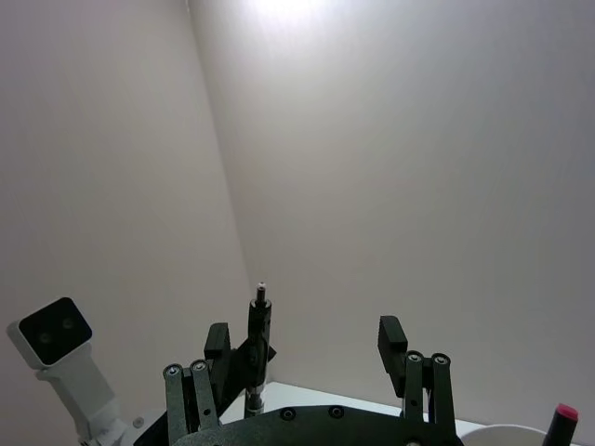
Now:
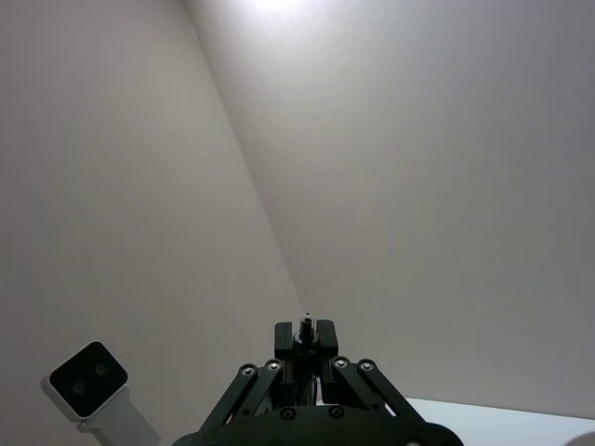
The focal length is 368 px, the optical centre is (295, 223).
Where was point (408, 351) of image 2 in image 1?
[346, 352]
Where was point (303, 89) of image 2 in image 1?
[289, 92]
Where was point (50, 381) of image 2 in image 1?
[19, 327]
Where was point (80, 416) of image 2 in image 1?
[43, 363]
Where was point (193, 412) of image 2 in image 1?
[131, 385]
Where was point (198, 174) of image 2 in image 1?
[172, 153]
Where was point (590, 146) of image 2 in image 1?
[526, 193]
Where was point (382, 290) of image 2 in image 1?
[332, 292]
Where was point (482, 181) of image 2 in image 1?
[436, 207]
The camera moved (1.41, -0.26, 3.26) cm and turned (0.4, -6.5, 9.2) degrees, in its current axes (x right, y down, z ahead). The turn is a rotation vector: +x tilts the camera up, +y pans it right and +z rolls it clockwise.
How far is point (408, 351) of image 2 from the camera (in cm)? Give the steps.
Same point in image 1: (346, 352)
Lens distortion: small
Corrected for the turn = (346, 352) rotated by (-0.4, 6.5, -9.2) degrees = (410, 345)
Shift in y = 345 − 351 = -6 px, too small to triangulate
Depth by eye ≈ 70.2 cm
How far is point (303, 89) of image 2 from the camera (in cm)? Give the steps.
Same point in image 1: (289, 92)
Lens distortion: small
Corrected for the turn = (289, 92) rotated by (-0.4, 6.5, -9.2) degrees = (310, 94)
Shift in x = 310 − 303 = 7 px, too small to triangulate
Depth by eye ≈ 72.6 cm
